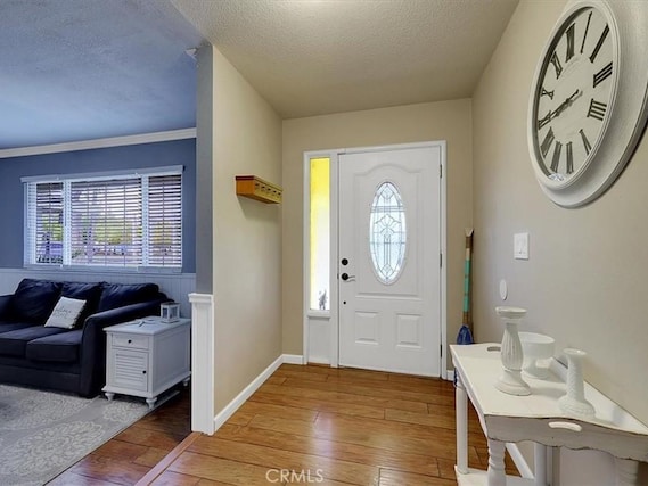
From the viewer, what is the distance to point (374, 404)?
2.52m

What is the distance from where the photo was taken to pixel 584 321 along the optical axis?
4.00 feet

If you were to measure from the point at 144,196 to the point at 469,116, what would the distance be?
349 cm

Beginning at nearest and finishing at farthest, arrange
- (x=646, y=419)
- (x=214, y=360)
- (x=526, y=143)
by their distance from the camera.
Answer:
(x=646, y=419)
(x=526, y=143)
(x=214, y=360)

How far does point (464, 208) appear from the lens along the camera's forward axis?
3.01 m

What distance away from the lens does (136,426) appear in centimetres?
230

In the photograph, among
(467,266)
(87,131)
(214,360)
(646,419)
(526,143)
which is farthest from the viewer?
(87,131)

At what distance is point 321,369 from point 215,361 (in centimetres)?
133

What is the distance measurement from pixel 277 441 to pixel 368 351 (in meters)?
1.37

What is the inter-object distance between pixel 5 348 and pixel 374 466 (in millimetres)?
3247

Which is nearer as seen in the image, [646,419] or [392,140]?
[646,419]

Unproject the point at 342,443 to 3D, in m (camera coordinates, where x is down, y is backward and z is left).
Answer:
(1.19, -2.03, -0.11)

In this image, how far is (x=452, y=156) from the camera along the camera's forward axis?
3042 mm

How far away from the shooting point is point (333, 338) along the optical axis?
3.27 m

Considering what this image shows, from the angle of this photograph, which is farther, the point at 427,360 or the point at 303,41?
the point at 427,360

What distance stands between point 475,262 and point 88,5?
121 inches

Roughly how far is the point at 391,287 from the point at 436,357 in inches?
28.7

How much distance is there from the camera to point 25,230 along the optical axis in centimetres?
422

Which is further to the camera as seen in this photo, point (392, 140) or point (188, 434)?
point (392, 140)

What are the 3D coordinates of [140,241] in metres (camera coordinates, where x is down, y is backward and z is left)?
(-0.01, -3.85, 2.13)

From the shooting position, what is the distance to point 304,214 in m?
3.32

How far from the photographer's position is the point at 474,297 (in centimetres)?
286

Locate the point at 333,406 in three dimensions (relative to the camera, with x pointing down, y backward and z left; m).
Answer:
(1.19, -2.48, -0.06)
